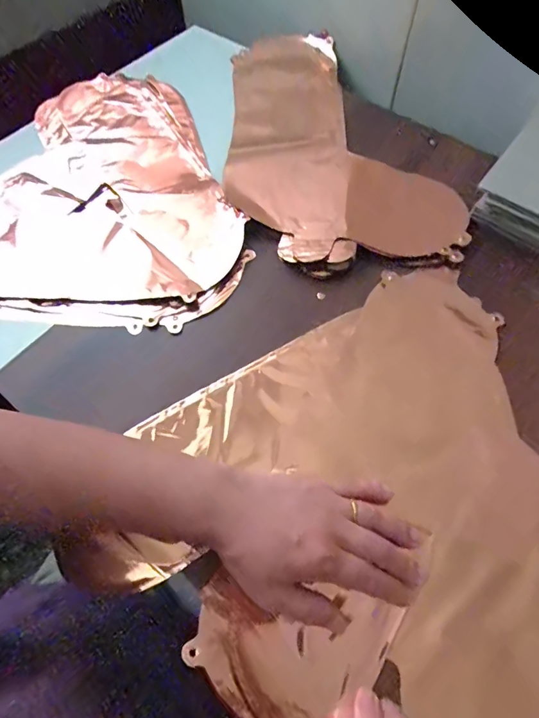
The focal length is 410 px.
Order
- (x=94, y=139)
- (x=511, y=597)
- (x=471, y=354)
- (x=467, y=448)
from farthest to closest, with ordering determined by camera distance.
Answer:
1. (x=94, y=139)
2. (x=471, y=354)
3. (x=467, y=448)
4. (x=511, y=597)

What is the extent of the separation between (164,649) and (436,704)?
17.9 cm

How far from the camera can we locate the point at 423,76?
0.743 meters

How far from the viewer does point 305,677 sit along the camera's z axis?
0.933 ft

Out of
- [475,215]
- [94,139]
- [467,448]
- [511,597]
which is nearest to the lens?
[511,597]

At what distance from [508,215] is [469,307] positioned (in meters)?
0.126

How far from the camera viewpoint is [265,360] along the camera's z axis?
383 millimetres

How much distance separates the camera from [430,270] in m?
0.428

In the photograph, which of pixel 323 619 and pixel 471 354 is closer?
pixel 323 619

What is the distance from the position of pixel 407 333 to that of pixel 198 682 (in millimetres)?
317

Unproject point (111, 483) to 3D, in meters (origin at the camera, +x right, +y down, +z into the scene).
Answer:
(-0.105, 0.082, 0.274)

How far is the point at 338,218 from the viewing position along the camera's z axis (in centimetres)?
46.6

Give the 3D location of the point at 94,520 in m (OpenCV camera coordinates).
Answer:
(-0.110, 0.102, 0.259)

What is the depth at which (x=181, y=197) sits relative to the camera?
0.482m

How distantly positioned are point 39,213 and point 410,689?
545 mm

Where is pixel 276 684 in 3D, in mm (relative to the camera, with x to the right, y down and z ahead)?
(5, 224, 284)

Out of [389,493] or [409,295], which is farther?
[409,295]

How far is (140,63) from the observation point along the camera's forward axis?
2.048 feet

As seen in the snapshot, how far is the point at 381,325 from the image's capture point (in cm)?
39.8

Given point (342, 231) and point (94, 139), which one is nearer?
point (342, 231)

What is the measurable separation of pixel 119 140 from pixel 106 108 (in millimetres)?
62

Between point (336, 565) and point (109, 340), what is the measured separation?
28.2 centimetres

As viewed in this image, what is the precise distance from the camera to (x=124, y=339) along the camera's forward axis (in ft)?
1.315
